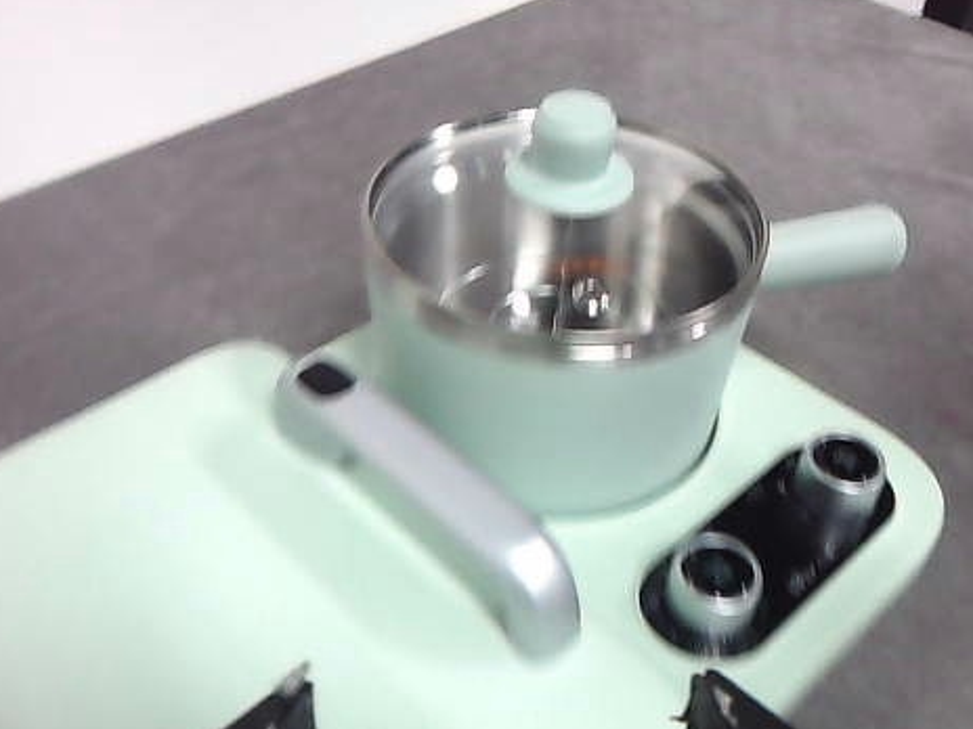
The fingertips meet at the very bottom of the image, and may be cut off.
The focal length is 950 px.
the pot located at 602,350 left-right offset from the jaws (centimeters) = 3.2 right
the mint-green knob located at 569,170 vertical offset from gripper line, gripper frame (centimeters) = 5.4 up
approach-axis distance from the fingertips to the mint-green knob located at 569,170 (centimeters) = 25.9
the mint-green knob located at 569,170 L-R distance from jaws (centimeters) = 2.2 right
